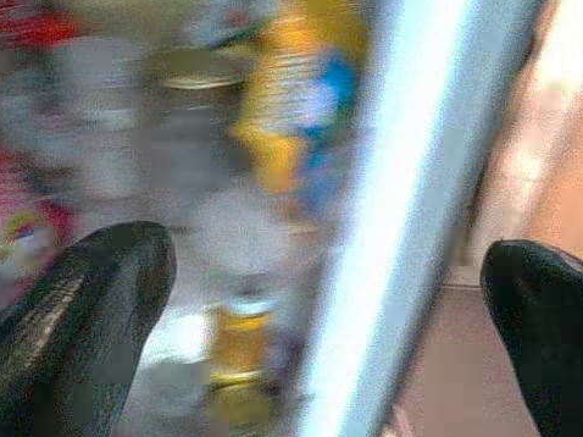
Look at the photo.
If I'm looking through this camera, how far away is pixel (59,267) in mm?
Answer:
It's roughly 72 mm from the lens.
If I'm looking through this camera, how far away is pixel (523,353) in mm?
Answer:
It's roughly 90 mm from the lens.
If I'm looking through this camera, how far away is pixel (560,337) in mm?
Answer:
It's roughly 79 mm from the lens.
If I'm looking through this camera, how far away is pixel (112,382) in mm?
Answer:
It's roughly 77 mm from the lens.
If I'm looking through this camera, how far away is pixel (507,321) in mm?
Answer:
It's roughly 95 mm from the lens.
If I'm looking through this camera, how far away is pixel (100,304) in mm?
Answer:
It's roughly 68 mm from the lens.
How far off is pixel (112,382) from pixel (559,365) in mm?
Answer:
70 mm
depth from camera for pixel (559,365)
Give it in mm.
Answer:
Roughly 79 mm.
